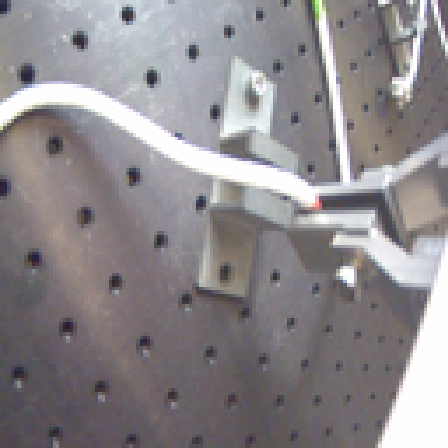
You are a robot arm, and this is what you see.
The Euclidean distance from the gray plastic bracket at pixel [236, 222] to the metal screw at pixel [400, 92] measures 18.2 cm.
